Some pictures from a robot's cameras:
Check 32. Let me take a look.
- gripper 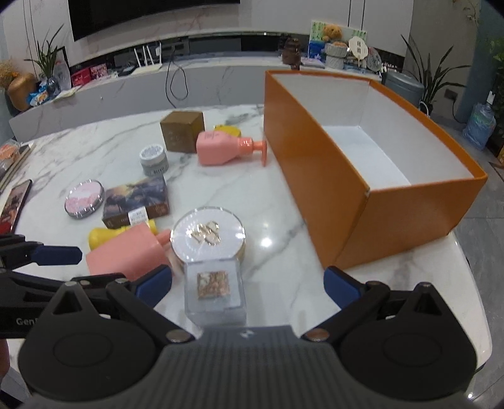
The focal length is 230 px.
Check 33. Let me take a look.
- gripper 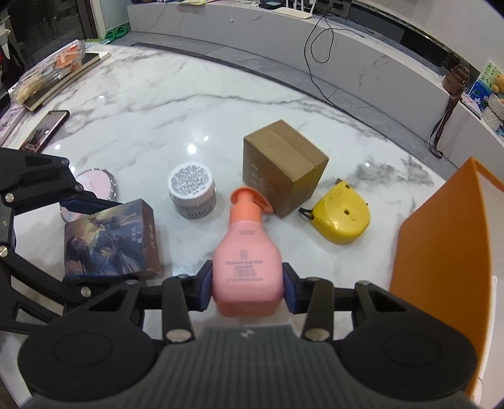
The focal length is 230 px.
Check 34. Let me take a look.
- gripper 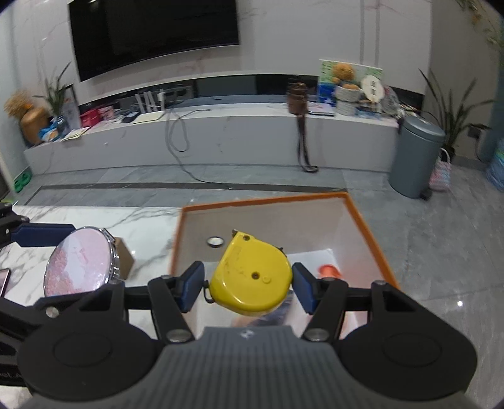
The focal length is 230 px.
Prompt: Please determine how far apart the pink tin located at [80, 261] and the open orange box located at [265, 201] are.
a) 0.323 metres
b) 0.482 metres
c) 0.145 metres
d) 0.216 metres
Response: d

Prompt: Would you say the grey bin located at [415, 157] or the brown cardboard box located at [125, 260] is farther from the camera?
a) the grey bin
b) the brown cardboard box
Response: a

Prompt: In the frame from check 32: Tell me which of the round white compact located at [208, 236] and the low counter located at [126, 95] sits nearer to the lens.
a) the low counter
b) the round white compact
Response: b

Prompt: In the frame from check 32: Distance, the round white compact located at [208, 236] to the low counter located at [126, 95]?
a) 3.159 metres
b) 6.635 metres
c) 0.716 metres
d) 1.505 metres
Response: d

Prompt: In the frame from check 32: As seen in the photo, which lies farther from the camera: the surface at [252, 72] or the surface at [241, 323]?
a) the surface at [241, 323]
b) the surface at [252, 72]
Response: b

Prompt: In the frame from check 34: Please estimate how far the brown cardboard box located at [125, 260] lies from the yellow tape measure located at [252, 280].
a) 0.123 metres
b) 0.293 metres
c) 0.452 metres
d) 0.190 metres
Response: b

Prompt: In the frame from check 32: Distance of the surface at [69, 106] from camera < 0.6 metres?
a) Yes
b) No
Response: b

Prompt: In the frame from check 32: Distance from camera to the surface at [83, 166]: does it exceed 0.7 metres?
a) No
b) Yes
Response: a

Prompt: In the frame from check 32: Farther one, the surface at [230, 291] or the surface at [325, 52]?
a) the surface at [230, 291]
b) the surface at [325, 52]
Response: b

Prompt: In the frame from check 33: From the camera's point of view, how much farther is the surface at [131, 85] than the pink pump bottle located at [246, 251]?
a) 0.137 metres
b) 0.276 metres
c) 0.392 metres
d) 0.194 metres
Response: d

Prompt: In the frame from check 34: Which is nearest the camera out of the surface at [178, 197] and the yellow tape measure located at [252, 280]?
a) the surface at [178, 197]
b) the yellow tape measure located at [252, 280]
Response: b

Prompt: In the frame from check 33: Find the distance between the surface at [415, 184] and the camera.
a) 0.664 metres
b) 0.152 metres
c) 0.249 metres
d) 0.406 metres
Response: c

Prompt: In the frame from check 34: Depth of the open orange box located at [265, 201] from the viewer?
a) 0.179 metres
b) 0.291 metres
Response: b

